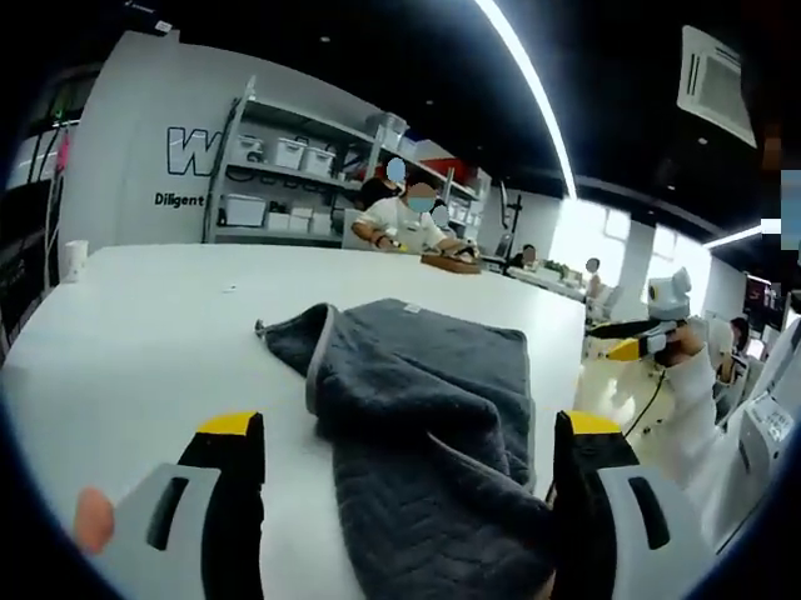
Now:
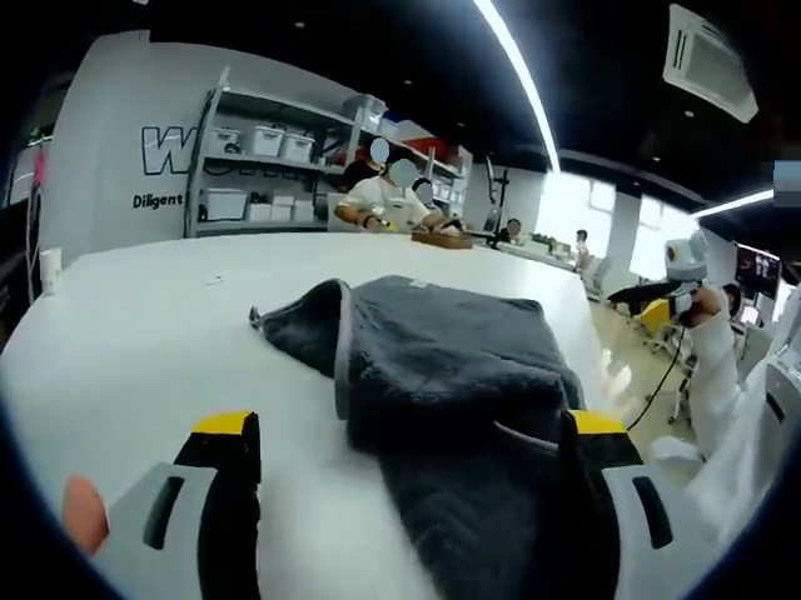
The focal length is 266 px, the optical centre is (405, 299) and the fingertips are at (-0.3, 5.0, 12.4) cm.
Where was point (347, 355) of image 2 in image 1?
[317, 366]
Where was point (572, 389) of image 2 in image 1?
[523, 416]
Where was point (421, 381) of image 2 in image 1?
[371, 393]
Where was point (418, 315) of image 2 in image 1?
[407, 338]
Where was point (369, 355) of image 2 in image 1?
[334, 368]
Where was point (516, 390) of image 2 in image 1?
[447, 409]
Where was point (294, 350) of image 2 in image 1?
[288, 359]
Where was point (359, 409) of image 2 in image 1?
[328, 410]
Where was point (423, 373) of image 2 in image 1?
[376, 386]
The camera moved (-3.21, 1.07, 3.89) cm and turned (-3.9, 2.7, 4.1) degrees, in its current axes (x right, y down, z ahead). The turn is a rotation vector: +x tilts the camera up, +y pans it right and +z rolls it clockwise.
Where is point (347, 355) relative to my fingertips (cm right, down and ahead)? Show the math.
Match in image 1: (317, 366)
Lens distortion: too large to triangulate
Estimated depth ≈ 14.3 cm
Right of the camera = (x − centre x) × depth / focal length = (347 − 405) × 14.3 / 266 = -3.1 cm
Down from the camera = (y − centre y) × depth / focal length = (355 − 299) × 14.3 / 266 = 3.0 cm
Offset = (right, down, depth) − fingertips = (-3.1, 3.0, 14.3) − (-0.3, 5.0, 12.4) = (-2.8, -2.0, 1.9) cm
Between the fingers? no
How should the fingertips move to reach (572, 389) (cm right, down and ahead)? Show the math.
Match in image 1: (523, 416)
Lens distortion: too large to triangulate
Estimated depth ≈ 21.4 cm
Right of the camera ≈ 16.5 cm
Down from the camera ≈ 8.9 cm
Offset = (right, down, depth) − fingertips = (16.5, 8.9, 21.4) − (-0.3, 5.0, 12.4) = (16.8, 3.9, 9.0) cm
Between the fingers? no
